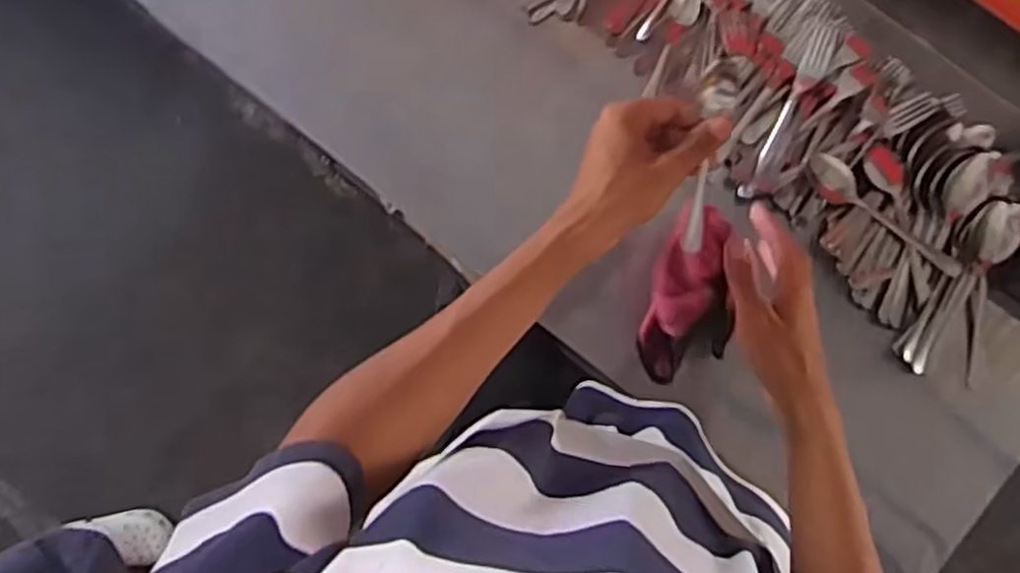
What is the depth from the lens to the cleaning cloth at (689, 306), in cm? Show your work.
Opposite edges: (713, 205), (671, 382)
Actual span parallel to the image plane ≈ 16.7 cm
Span in the image = √((713 - 671)² + (382 - 205)²) = 182 px
Focal length ≈ 760 px
Distance from the camera = focal length · actual span / span in the image = 760 · 16.7 / 182 = 69.7 cm
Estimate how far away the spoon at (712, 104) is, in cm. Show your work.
Opposite edges: (723, 59), (695, 252)
Actual span parallel to the image plane ≈ 13.7 cm
Span in the image = √((723 - 695)² + (252 - 59)²) = 195 px
Distance from the camera = focal length · actual span / span in the image = 760 · 13.7 / 195 = 53.4 cm
